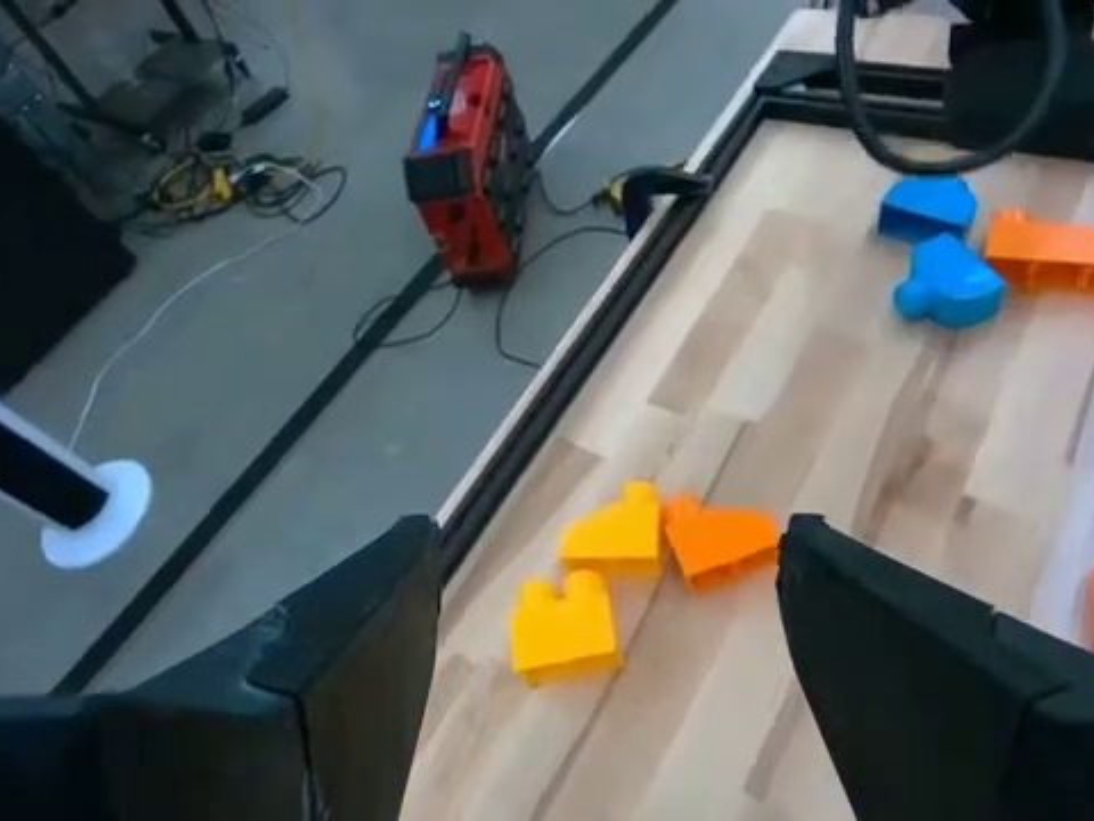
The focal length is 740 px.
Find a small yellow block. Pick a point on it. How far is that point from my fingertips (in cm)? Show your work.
Where the fingertips would meet: pixel (612, 546), depth ≈ 11.0 cm
Small yellow block: pixel (566, 635), depth ≈ 44.4 cm
Ahead = object depth − fingertip depth = 44.4 − 11.0 = 33.4 cm
Right of the fingertips ≈ 0.3 cm
Down from the fingertips ≈ 11.2 cm
Distance = √(ahead² + right² + down²) = √(33.4² + 0.3² + 11.2²) = 35.2 cm
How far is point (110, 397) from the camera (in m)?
2.091
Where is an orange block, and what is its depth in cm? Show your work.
Pixel: (1047, 254)
Edges: (1060, 288), (1073, 226)
Apparent span = √((1073 − 1060)² + (288 − 226)²) = 63 px
True span ≈ 4.3 cm
Depth = focal length × true span ÷ apparent span = 740 × 4.3 ÷ 63 = 50.5 cm
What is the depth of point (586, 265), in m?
1.870
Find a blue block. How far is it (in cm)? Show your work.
Pixel: (951, 293)
Edges: (912, 268), (999, 309)
Apparent span = √((999 − 912)² + (309 − 268)²) = 96 px
True span ≈ 6.3 cm
Depth = focal length × true span ÷ apparent span = 740 × 6.3 ÷ 96 = 48.6 cm
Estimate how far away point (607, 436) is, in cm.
55.3
